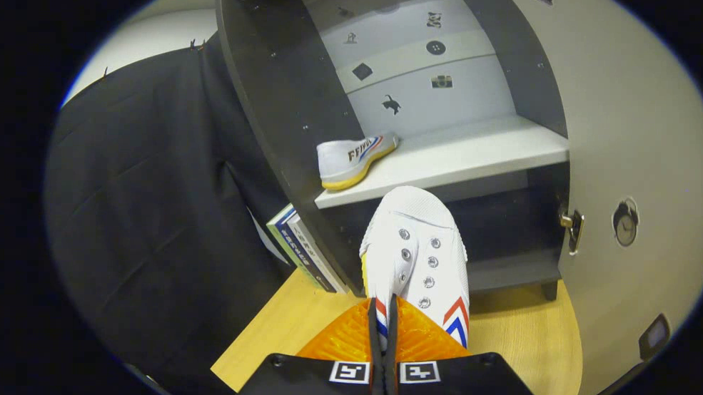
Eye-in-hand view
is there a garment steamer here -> no
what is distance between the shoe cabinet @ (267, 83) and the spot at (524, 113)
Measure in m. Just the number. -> 0.424
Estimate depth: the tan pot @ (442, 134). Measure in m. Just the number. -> not in the image
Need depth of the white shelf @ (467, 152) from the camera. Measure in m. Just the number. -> 0.268
